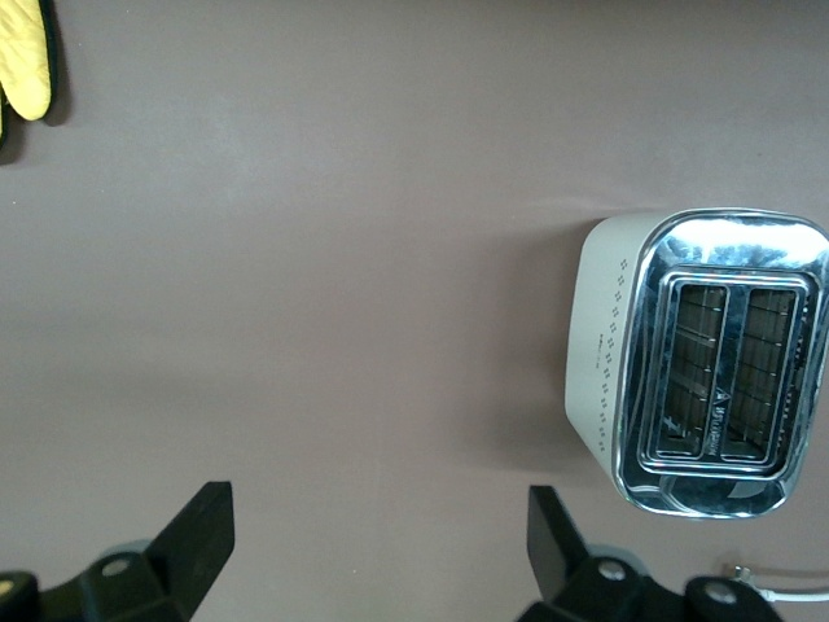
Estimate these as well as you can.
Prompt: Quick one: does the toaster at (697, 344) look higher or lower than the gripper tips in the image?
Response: Higher.

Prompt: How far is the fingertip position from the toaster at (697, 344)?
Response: About 341 millimetres.

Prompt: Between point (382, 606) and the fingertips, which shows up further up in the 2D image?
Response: The fingertips.

